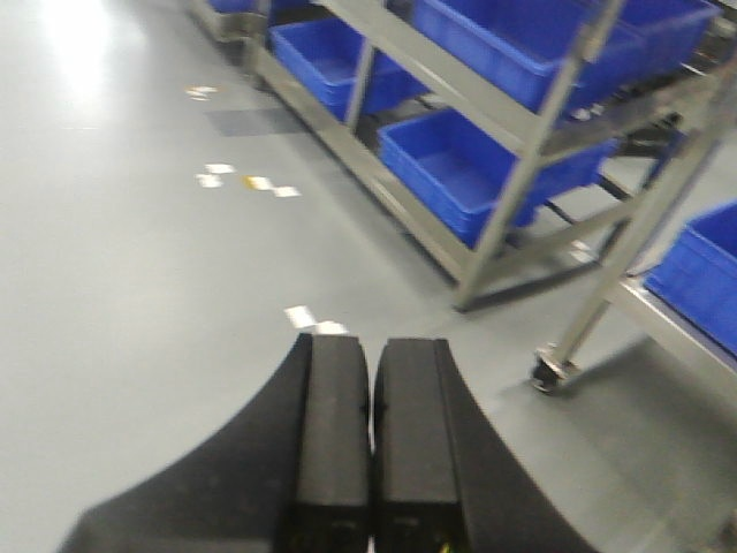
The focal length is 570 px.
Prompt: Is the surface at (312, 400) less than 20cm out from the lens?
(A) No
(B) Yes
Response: (B) Yes

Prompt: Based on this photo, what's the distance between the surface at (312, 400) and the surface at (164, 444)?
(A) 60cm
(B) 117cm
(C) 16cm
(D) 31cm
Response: (B) 117cm

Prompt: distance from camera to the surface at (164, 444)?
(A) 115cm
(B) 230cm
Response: (A) 115cm

